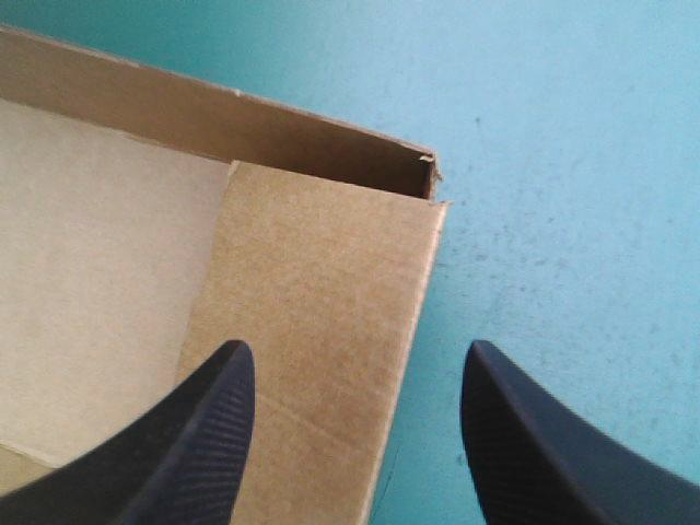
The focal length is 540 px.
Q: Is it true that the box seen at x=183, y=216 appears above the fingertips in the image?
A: yes
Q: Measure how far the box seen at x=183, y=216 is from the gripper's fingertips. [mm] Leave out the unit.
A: 192
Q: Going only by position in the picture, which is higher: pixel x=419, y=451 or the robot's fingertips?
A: the robot's fingertips
